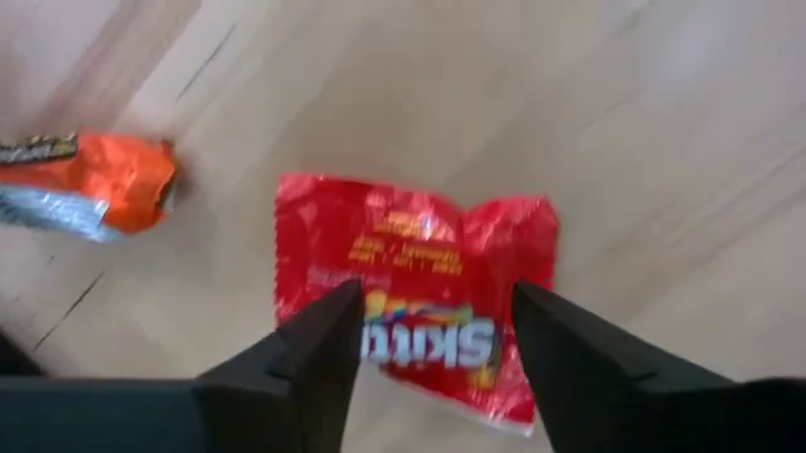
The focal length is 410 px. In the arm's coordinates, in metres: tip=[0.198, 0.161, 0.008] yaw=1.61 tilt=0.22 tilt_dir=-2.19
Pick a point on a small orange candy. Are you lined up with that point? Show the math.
Small orange candy: at (95, 189)
Where the gripper would land: (445, 293)
Error right in the picture ≈ -0.106 m
Error up in the picture ≈ 0.029 m
Picture right, in the arm's axes = (cos(yaw), sin(yaw)) = (cos(1.61), sin(1.61)) = (-0.039, 0.999)
Picture up, in the arm's axes = (-sin(yaw), cos(yaw)) = (-0.999, -0.039)
Move = error right × picture right + error up × picture up = -0.106 × (-0.039, 0.999) + 0.029 × (-0.999, -0.039) = (-0.025, -0.107) m
New position = tip + move = (0.198, 0.161) + (-0.025, -0.107) = (0.173, 0.054) m
Length of the move = √((-0.025)² + (-0.107)²) = 0.110 m
Lined up (within 0.02 m)? 0.110 ≥ 0.02, so no
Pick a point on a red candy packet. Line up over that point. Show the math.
Red candy packet: at (416, 246)
Where the gripper would land: (445, 293)
Error right in the picture ≈ -0.008 m
Error up in the picture ≈ 0.014 m
Picture right, in the arm's axes = (cos(yaw), sin(yaw)) = (cos(1.61), sin(1.61)) = (-0.039, 0.999)
Picture up, in the arm's axes = (-sin(yaw), cos(yaw)) = (-0.999, -0.039)
Move = error right × picture right + error up × picture up = -0.008 × (-0.039, 0.999) + 0.014 × (-0.999, -0.039) = (-0.014, -0.009) m
New position = tip + move = (0.198, 0.161) + (-0.014, -0.009) = (0.184, 0.152) m
Length of the move = √((-0.014)² + (-0.009)²) = 0.017 m
Lined up before the move (within 0.02 m)? 0.017 < 0.02, so yes
